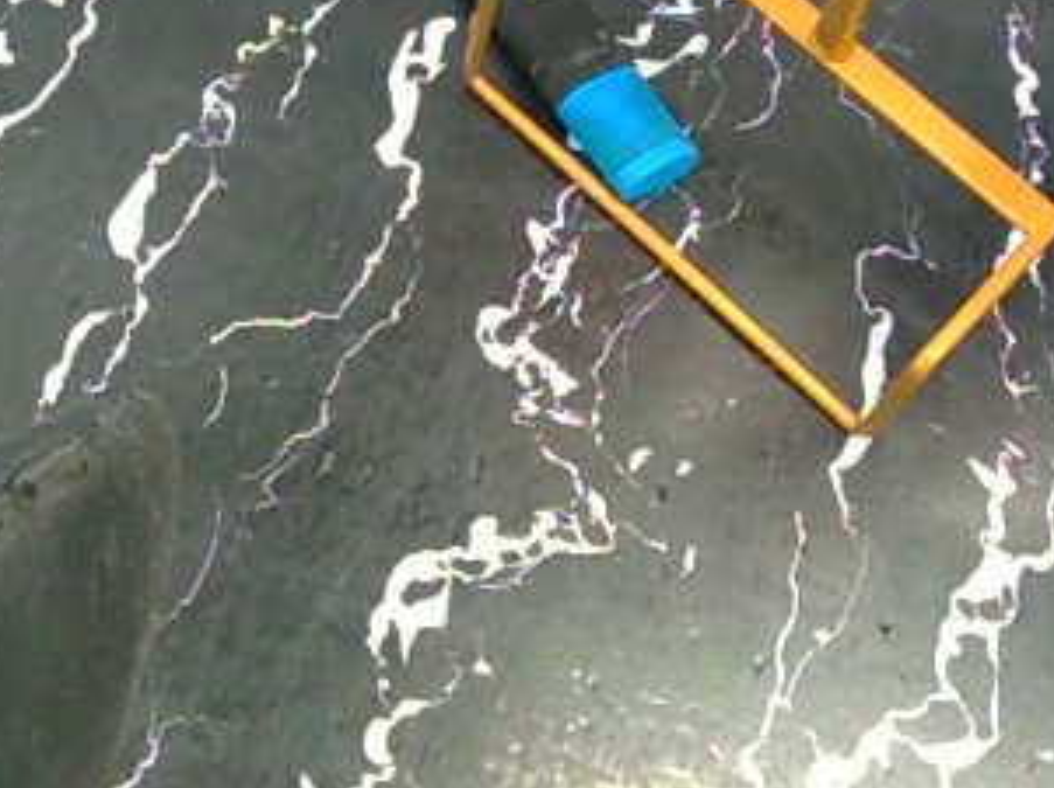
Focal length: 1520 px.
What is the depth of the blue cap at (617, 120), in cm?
42.4
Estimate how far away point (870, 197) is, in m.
0.430
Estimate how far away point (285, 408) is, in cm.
37.6
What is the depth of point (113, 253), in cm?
38.8
